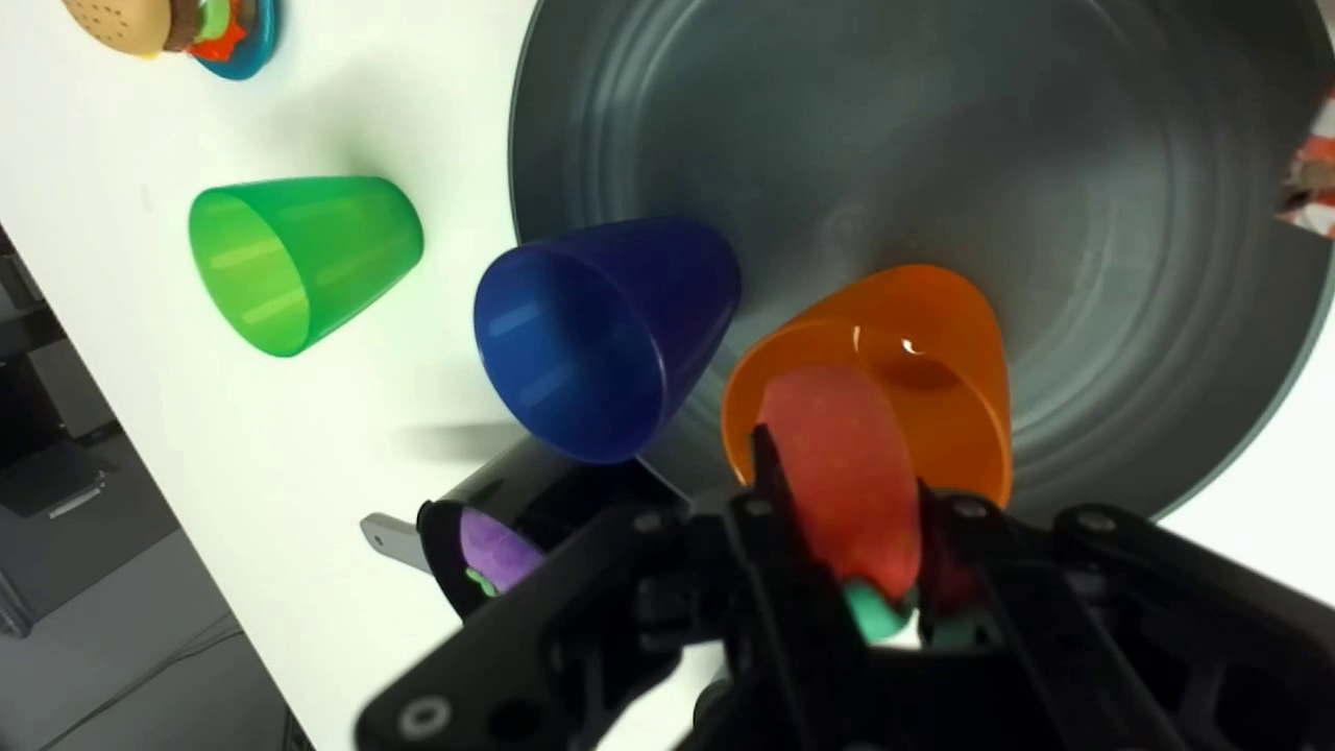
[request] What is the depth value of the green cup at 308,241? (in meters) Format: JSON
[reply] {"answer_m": 0.321}
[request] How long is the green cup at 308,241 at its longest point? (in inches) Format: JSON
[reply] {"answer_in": 3.9}
